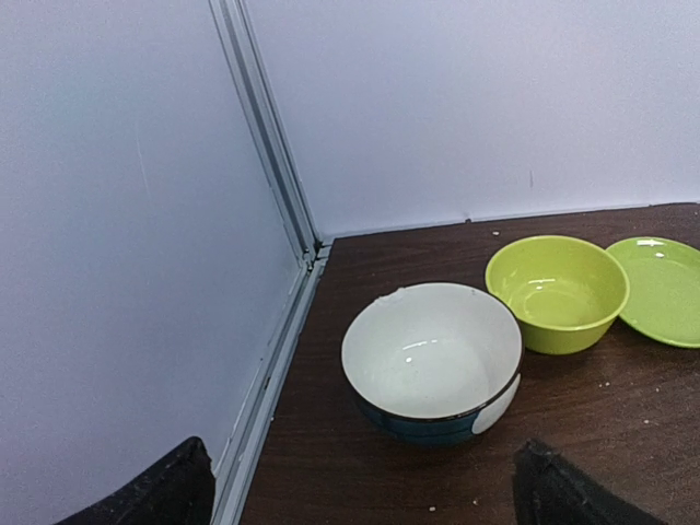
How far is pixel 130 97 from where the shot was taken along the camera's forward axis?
0.224 meters

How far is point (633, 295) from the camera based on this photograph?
0.270 m

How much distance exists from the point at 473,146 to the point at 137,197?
36.9 centimetres

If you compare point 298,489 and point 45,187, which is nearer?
point 45,187

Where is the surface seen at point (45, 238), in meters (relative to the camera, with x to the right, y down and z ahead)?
(-0.178, -0.020, 0.156)

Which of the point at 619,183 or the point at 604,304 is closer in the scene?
the point at 604,304

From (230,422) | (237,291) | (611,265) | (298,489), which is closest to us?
(298,489)

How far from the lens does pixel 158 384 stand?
0.228 metres

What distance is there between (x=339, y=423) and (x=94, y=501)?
0.176 meters

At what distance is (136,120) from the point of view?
0.761 ft

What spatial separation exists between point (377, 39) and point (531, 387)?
0.385m

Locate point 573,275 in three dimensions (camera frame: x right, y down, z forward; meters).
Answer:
(0.187, 0.001, 0.283)

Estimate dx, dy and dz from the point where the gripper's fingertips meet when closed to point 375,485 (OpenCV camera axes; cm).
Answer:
(0.9, 8.1, 11.4)

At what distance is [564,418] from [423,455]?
3.91 inches

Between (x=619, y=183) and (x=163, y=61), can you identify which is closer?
(x=163, y=61)

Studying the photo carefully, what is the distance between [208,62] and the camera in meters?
0.329

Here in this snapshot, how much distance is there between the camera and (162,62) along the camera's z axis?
10.15 inches

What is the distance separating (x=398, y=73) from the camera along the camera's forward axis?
0.382 m

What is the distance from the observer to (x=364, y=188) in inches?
18.73

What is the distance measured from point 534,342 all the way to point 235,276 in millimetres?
279

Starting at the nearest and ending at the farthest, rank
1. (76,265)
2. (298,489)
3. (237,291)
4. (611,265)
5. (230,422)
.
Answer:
1. (76,265)
2. (298,489)
3. (611,265)
4. (230,422)
5. (237,291)

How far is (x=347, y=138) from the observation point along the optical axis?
43.9cm

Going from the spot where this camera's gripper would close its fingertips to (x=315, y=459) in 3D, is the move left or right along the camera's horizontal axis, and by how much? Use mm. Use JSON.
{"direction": "left", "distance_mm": 31}

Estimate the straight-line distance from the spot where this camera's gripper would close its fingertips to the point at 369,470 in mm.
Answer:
145

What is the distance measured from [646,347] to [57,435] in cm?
40.5

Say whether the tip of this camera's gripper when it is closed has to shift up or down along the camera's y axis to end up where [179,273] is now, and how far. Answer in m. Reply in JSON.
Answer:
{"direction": "up", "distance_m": 0.053}

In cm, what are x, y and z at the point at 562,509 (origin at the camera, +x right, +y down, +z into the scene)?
(4.7, 5.4, 6.4)
